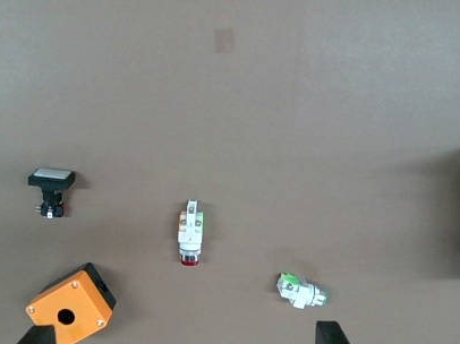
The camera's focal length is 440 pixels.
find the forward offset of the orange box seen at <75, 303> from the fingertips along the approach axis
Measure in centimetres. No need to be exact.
Approx. 36 centimetres.
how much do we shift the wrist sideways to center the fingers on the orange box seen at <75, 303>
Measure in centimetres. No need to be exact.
16 centimetres left.
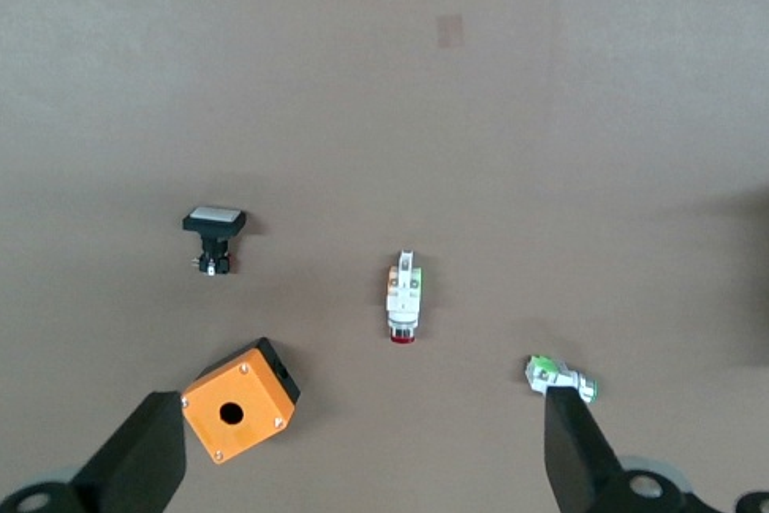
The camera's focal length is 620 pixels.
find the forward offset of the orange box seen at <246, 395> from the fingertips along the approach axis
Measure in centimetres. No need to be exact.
Approx. 36 centimetres.
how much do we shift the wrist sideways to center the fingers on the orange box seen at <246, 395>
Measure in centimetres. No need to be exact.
13 centimetres left.
